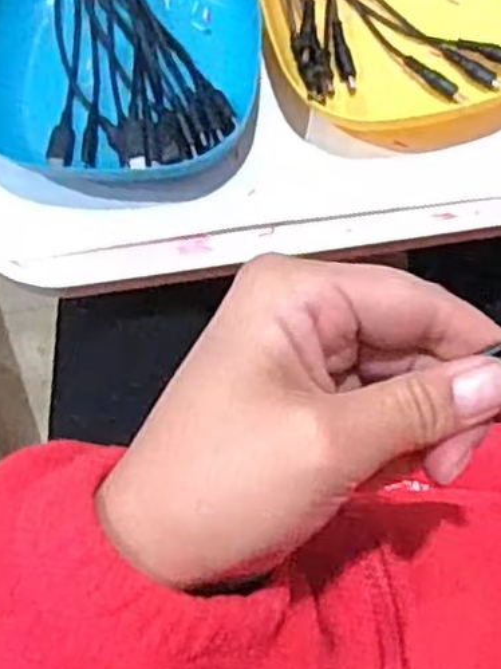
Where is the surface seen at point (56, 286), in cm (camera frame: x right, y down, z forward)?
(-8.9, -2.2, 41.5)

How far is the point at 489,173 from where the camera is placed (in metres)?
0.409

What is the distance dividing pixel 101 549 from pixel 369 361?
87mm

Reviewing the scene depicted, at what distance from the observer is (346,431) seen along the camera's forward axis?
203 millimetres

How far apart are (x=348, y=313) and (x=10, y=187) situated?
0.257 metres

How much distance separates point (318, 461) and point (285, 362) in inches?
1.07

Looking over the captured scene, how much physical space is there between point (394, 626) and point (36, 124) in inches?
11.54

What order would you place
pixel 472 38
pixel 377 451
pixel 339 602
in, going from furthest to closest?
1. pixel 472 38
2. pixel 339 602
3. pixel 377 451

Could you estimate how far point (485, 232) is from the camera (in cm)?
40.4

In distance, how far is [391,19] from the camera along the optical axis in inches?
17.10

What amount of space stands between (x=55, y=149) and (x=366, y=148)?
15.1 cm

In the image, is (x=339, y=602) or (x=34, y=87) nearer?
(x=339, y=602)

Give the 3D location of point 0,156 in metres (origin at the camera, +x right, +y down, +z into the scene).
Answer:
(-0.115, -0.083, 0.420)

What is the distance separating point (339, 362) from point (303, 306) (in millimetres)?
22

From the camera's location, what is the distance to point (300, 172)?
421 mm

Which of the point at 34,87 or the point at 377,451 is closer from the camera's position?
the point at 377,451

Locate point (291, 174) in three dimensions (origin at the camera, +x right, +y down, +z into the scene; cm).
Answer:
(2.1, -7.8, 42.1)

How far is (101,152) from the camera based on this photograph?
1.380 ft

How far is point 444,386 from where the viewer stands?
0.220 meters

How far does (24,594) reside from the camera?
213mm

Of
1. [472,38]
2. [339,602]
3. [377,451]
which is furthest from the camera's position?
[472,38]

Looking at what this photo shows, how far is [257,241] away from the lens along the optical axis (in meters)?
0.406

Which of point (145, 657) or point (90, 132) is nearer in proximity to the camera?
point (145, 657)
